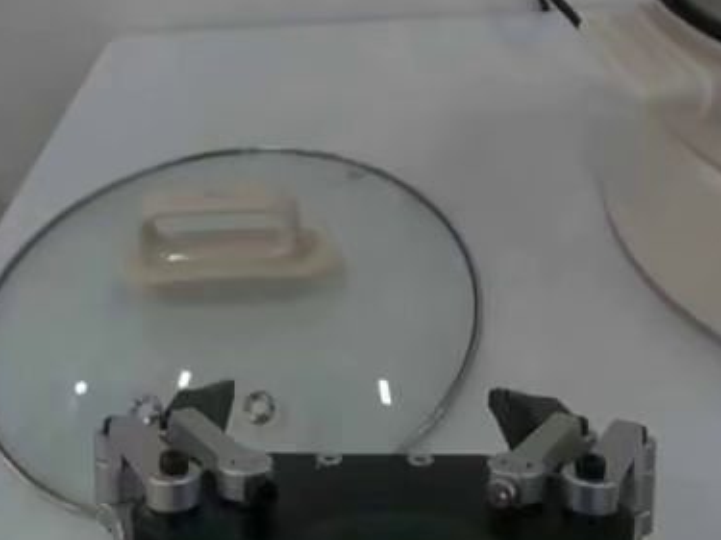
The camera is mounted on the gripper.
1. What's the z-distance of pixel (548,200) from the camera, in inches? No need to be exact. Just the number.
16
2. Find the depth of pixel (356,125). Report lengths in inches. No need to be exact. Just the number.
19
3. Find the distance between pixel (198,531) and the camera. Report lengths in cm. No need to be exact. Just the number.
14
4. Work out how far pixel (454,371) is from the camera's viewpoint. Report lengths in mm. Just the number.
309
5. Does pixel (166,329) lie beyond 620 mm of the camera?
nope
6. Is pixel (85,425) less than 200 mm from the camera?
nope
